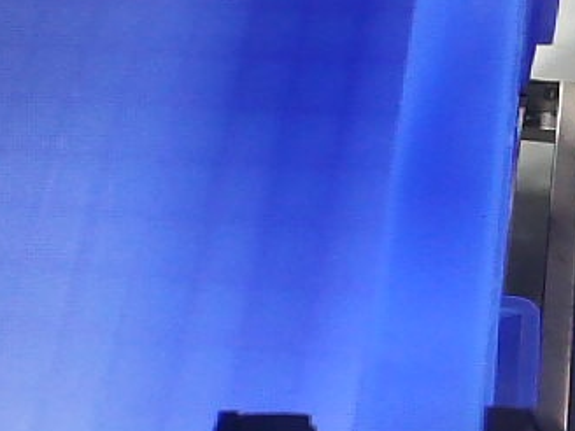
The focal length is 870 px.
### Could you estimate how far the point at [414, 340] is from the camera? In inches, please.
4.6in

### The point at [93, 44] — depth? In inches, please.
13.0in

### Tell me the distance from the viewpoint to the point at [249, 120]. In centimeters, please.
31.0cm

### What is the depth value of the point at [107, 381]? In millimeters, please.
276mm

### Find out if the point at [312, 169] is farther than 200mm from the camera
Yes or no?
Yes

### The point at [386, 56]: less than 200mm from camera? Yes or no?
No

